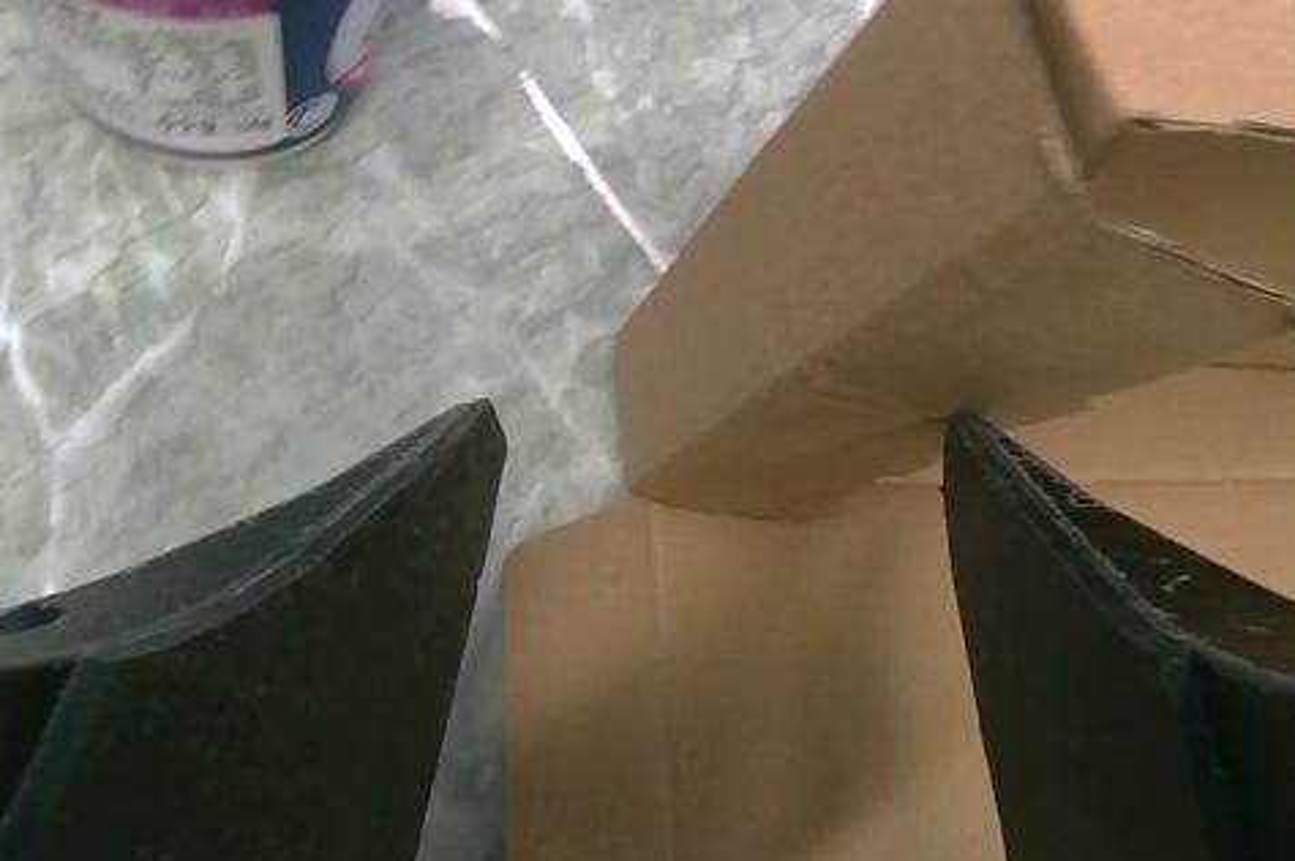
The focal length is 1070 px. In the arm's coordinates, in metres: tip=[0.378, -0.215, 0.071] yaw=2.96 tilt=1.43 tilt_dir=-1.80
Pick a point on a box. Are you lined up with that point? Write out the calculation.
Box: pixel (1160, 189)
Going straight down, the gripper lands at: (717, 438)
Gap right in the image ≈ 0.020 m
Gap up in the image ≈ -0.002 m
Image right, in the arm's axes = (cos(yaw), sin(yaw)) = (cos(2.96), sin(2.96)) = (-0.984, 0.181)
Image up, in the arm's axes = (-sin(yaw), cos(yaw)) = (-0.181, -0.984)
Move = gap right * image right + gap up * image up = 0.020 * (-0.984, 0.181) + (-0.002) * (-0.181, -0.984) = (-0.019, 0.006) m
New position = tip + move = (0.378, -0.215) + (-0.019, 0.006) = (0.359, -0.209) m
Distance to move = sqrt((-0.019)^2 + 0.006^2) = 0.01992 m
Lined up (within 0.02 m)? 0.01992 < 0.02, so yes
